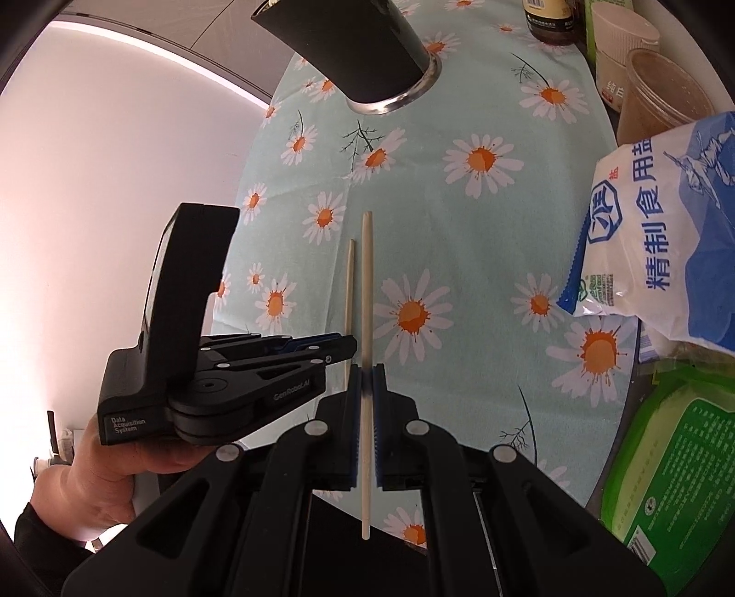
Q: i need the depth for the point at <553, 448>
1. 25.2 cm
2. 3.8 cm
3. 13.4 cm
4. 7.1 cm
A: 3. 13.4 cm
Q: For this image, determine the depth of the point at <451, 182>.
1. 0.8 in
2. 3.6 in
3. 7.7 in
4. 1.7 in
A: 3. 7.7 in
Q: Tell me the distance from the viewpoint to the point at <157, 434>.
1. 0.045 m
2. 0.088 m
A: 2. 0.088 m
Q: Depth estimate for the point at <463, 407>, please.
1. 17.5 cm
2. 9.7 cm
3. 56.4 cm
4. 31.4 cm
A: 1. 17.5 cm
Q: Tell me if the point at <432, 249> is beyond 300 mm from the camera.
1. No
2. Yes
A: 1. No
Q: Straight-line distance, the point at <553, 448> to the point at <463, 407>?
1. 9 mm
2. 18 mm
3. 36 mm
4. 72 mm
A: 4. 72 mm
